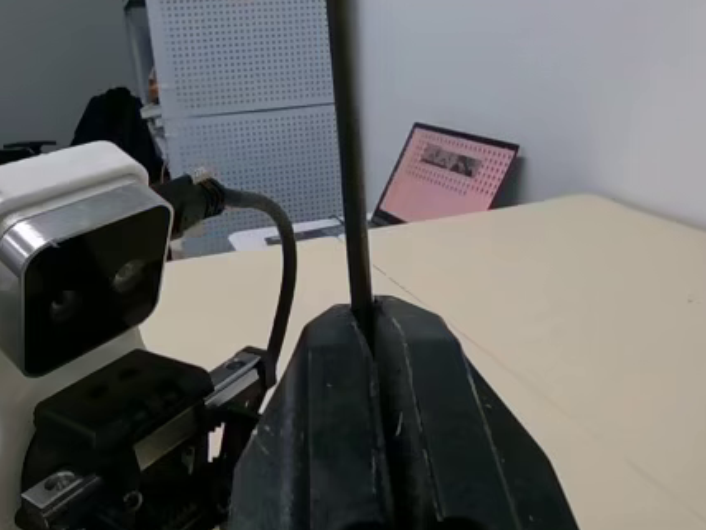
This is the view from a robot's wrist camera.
pixel (141, 360) camera depth ... 19 cm
pixel (142, 266) range from camera ... 17 cm
pixel (287, 258) observed depth ... 24 cm
